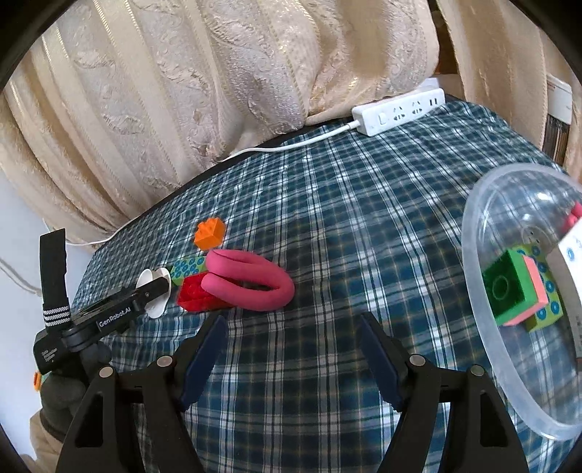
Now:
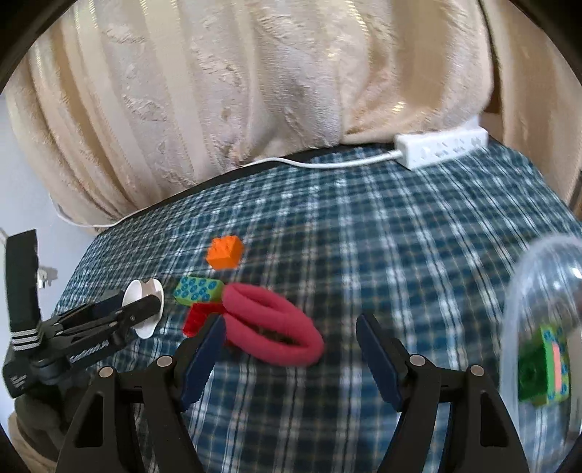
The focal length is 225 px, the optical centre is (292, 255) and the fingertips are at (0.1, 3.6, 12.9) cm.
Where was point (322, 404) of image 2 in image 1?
[302, 343]
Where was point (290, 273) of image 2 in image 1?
[266, 238]
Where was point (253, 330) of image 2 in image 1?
[237, 285]
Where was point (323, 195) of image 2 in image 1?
[291, 171]
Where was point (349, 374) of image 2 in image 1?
[322, 311]
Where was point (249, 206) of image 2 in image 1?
[228, 194]
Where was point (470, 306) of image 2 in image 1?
[432, 237]
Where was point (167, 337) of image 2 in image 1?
[166, 316]
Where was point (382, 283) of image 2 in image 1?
[345, 231]
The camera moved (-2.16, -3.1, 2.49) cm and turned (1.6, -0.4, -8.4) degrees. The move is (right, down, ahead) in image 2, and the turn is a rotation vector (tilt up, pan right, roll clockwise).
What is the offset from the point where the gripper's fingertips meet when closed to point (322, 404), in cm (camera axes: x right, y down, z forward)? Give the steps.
In image 1: (302, 343)
Lens distortion: too large to triangulate
Depth ≈ 12.2 cm
Right of the camera ≈ 2.0 cm
Down from the camera ≈ 9.7 cm
From the fingertips = (right, down, depth) − fingertips = (2.0, 9.7, 12.2) − (0.1, 3.6, 12.9) = (1.9, 6.1, -0.7) cm
Would closing now pinch that exact spot? no
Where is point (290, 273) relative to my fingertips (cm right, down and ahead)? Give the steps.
In image 1: (266, 238)
Lens distortion: small
With the camera's turn undone = (266, 238) rotated by (-1.6, 0.4, 8.4) degrees = (270, 241)
Shift in y = 241 − 273 = -32 px
Pixels from centre = 241 − 255 = -14 px
Depth = (focal length × move down − pixels from centre × move ahead) / shift = (225 × (-3.1) − (-14) × 2.49) / (-32) = (-697.5 − (-34.86)) / (-32) = -662.64 / (-32) = 20.7 cm
Right of the camera = (x − centre x) × depth / focal length = (290 − 292) × 20.7 / 225 = -0.2 cm
Down from the camera = (y − centre y) × depth / focal length = (273 − 255) × 20.7 / 225 = 1.7 cm
From the fingertips = (right, down, depth) − fingertips = (-0.2, 1.7, 20.7) − (0.1, 3.6, 12.9) = (-0.3, -1.9, 7.8) cm
Would closing now pinch that exact spot? no
